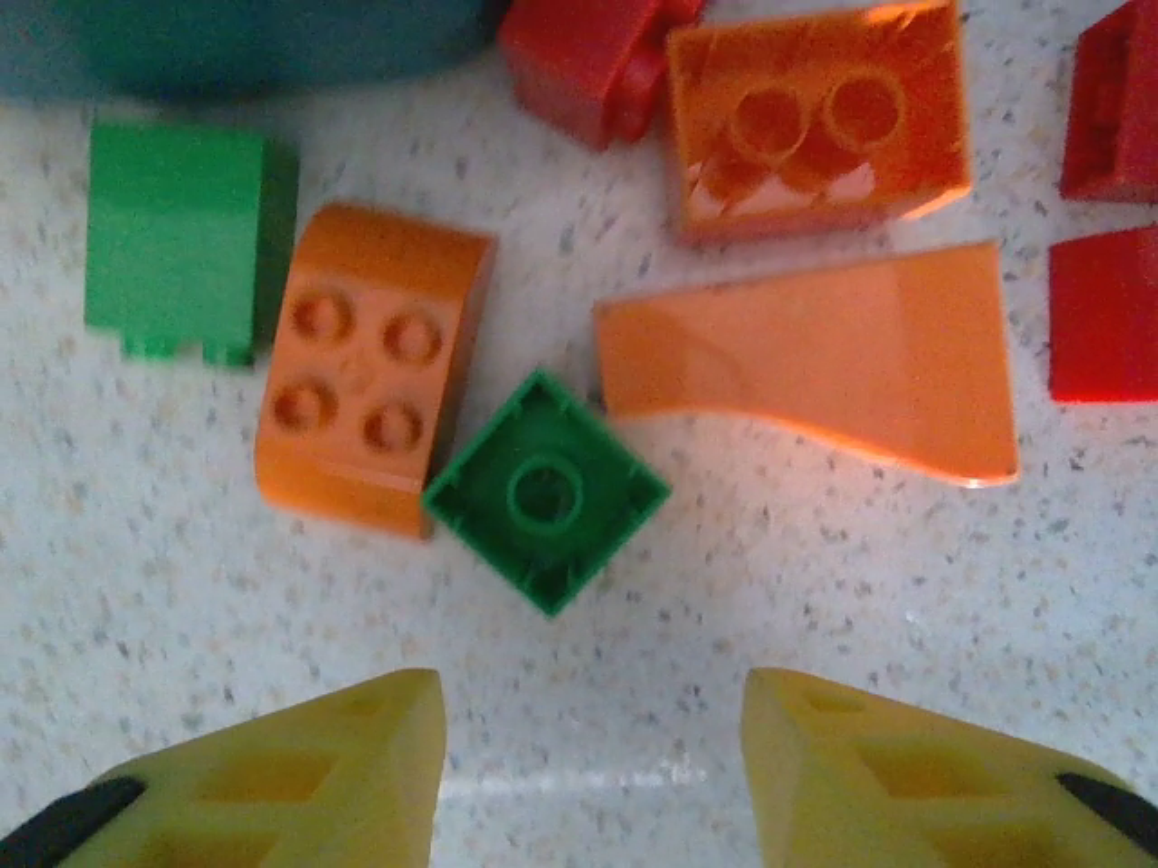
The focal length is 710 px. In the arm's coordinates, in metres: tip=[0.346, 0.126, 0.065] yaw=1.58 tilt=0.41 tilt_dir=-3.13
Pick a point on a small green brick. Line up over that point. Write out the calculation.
Small green brick: at (545, 490)
Where the gripper would land: (592, 596)
Error right in the image ≈ -0.008 m
Error up in the image ≈ 0.024 m
Image right, in the arm's axes = (cos(yaw), sin(yaw)) = (cos(1.58), sin(1.58)) = (-0.009, 1.000)
Image up, in the arm's axes = (-sin(yaw), cos(yaw)) = (-1.000, -0.009)
Move = error right · image right + error up · image up = -0.008 · (-0.009, 1.000) + 0.024 · (-1.000, -0.009) = (-0.024, -0.008) m
Goal = tip + move = (0.346, 0.126) + (-0.024, -0.008) = (0.322, 0.118) m
Length of the move = √((-0.024)² + (-0.008)²) = 0.025 m
Lined up before moving (within 0.02 m)? 0.025 ≥ 0.02, so no
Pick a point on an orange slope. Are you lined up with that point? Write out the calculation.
Orange slope: at (815, 371)
Where the gripper would land: (592, 596)
Error right in the image ≈ 0.035 m
Error up in the image ≈ 0.044 m
Image right, in the arm's axes = (cos(yaw), sin(yaw)) = (cos(1.58), sin(1.58)) = (-0.009, 1.000)
Image up, in the arm's axes = (-sin(yaw), cos(yaw)) = (-1.000, -0.009)
Move = error right · image right + error up · image up = 0.035 · (-0.009, 1.000) + 0.044 · (-1.000, -0.009) = (-0.044, 0.035) m
Goal = tip + move = (0.346, 0.126) + (-0.044, 0.035) = (0.302, 0.161) m
Length of the move = √((-0.044)² + 0.035²) = 0.056 m
Lined up (within 0.02 m)? 0.056 ≥ 0.02, so no
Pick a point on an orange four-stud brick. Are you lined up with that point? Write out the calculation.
Orange four-stud brick: at (371, 395)
Where the gripper would land: (592, 596)
Error right in the image ≈ -0.039 m
Error up in the image ≈ 0.041 m
Image right, in the arm's axes = (cos(yaw), sin(yaw)) = (cos(1.58), sin(1.58)) = (-0.009, 1.000)
Image up, in the arm's axes = (-sin(yaw), cos(yaw)) = (-1.000, -0.009)
Move = error right · image right + error up · image up = -0.039 · (-0.009, 1.000) + 0.041 · (-1.000, -0.009) = (-0.041, -0.039) m
Goal = tip + move = (0.346, 0.126) + (-0.041, -0.039) = (0.305, 0.087) m
Length of the move = √((-0.041)² + (-0.039)²) = 0.057 m
Lined up (within 0.02 m)? 0.057 ≥ 0.02, so no
